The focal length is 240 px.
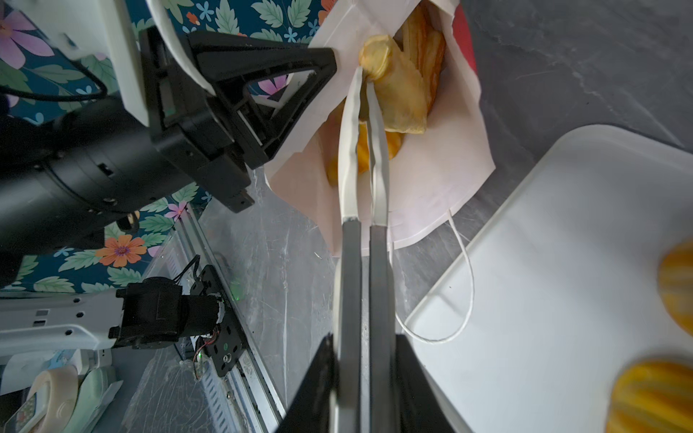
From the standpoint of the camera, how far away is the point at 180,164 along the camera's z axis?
0.378 feet

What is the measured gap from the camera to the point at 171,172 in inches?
5.40

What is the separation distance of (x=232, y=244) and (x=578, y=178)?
21.98 inches

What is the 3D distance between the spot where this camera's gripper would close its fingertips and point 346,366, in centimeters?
2.3

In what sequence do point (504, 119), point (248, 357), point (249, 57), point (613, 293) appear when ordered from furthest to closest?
point (248, 357) > point (504, 119) > point (613, 293) > point (249, 57)

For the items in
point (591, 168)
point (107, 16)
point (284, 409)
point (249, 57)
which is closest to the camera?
point (107, 16)

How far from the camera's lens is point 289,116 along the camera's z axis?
0.168m

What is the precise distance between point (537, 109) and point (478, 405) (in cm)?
30.8

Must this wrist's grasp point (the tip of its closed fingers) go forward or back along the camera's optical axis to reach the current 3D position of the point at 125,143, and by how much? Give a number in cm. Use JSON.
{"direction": "forward", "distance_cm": 3.1}

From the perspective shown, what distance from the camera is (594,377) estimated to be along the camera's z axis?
204 millimetres

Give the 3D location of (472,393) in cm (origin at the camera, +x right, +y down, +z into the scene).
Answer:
(10.8, 17.2, 24.1)

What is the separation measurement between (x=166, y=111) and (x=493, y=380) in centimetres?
32.0

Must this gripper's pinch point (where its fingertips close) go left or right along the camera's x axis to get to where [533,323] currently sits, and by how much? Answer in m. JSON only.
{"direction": "right", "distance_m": 0.164}

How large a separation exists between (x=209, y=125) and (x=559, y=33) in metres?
0.401

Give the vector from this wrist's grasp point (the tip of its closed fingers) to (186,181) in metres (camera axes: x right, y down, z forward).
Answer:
(-0.105, -0.066, 0.052)

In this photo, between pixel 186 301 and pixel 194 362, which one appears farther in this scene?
pixel 194 362

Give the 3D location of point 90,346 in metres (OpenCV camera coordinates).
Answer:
(-0.327, 0.154, 0.291)

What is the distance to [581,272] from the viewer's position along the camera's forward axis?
22.6 centimetres

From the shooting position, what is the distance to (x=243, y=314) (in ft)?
1.414

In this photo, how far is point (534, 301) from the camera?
23.7cm

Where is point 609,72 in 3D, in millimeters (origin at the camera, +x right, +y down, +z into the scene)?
(266, -139, 261)

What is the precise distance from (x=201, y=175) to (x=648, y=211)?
34.9 cm

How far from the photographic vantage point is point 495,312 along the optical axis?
0.250 meters

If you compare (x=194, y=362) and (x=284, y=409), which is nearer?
(x=284, y=409)

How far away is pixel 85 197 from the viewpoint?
0.127 m

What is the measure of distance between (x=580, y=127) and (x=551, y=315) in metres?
0.187

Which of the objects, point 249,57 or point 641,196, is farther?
point 641,196
